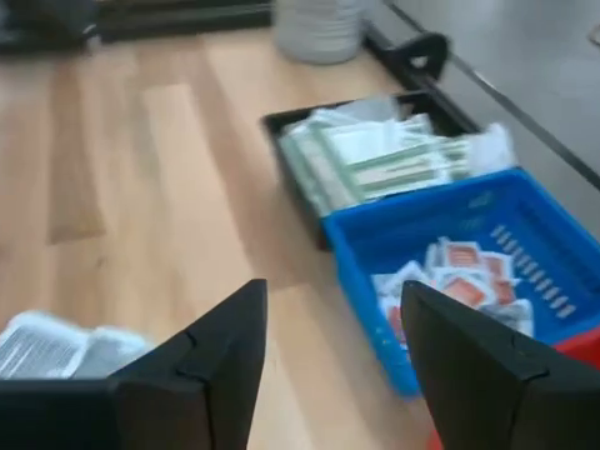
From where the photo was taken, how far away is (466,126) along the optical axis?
1.042 ft

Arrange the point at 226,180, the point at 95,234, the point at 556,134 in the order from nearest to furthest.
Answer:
the point at 95,234 < the point at 226,180 < the point at 556,134

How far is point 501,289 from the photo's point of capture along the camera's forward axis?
274 millimetres

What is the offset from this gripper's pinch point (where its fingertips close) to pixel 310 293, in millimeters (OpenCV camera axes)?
(-3, 27, 166)

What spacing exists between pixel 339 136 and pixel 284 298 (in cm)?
12.3

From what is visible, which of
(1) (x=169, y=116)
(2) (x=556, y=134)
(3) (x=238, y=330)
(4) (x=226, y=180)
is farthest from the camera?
(2) (x=556, y=134)

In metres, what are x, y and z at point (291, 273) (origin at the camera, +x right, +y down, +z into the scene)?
(-0.006, 0.034, 0.284)

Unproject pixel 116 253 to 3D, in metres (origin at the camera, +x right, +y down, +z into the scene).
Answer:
(-0.129, 0.020, 0.283)

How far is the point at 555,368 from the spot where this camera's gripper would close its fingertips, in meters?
0.056

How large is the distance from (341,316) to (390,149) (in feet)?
0.391

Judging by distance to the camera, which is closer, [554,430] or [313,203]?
[554,430]

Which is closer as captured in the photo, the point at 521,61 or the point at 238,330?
the point at 238,330

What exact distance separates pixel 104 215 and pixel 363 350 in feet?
0.697

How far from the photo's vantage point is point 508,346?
68 millimetres

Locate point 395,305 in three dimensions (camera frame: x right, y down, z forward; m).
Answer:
(0.061, 0.051, 0.258)

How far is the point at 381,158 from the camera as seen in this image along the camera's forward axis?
28.1 cm

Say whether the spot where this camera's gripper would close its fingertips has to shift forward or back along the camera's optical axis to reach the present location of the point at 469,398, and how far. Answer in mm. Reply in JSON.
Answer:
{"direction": "back", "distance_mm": 36}

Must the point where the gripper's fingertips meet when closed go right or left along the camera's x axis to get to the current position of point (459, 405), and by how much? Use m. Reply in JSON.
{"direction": "right", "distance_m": 0.021}

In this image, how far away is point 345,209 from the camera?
248 mm

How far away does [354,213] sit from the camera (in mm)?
247

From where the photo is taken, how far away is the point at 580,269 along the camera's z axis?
0.251 m

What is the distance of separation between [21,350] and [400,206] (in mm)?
243

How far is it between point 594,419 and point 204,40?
528 millimetres

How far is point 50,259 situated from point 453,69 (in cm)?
239.5

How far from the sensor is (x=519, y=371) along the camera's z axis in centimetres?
6.0

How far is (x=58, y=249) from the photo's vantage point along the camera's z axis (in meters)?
0.282

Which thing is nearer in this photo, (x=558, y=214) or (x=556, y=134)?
(x=558, y=214)
